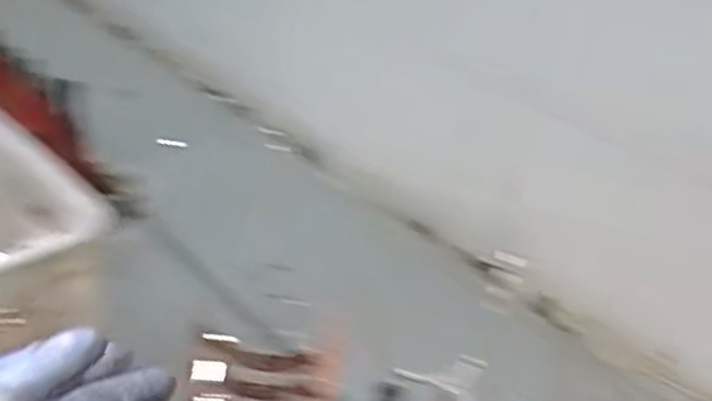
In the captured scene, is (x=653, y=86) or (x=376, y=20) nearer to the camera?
(x=653, y=86)

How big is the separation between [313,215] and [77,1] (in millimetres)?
978

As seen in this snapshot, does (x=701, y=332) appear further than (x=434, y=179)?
No

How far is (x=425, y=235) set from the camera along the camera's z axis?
128.1 cm

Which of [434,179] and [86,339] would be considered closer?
[86,339]

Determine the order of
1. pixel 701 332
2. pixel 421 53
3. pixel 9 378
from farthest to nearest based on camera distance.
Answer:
pixel 421 53
pixel 701 332
pixel 9 378

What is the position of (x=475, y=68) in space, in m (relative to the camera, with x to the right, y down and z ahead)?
(0.199, -0.219, 1.374)

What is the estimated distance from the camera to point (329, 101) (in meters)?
1.515

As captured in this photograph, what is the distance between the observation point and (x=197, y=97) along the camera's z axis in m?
1.723

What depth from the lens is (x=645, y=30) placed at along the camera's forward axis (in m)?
1.253

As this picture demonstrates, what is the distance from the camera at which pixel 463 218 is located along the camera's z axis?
141.1cm

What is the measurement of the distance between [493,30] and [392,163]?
0.283m

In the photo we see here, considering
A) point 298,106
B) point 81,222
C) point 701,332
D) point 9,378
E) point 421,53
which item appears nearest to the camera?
point 9,378

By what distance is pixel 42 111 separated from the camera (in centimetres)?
132.4

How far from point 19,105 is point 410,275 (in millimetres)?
713

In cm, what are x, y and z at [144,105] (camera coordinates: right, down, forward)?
(-39.8, -18.0, 160.9)

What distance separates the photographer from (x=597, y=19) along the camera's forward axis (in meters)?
1.278

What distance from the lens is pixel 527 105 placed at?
134.5 cm

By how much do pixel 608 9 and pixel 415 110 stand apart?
356 mm

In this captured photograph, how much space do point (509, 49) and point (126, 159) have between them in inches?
26.32

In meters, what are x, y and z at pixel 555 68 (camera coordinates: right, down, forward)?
(0.319, -0.211, 1.318)

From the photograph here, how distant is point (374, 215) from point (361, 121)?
23.8 cm

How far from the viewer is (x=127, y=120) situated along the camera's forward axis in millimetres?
1548
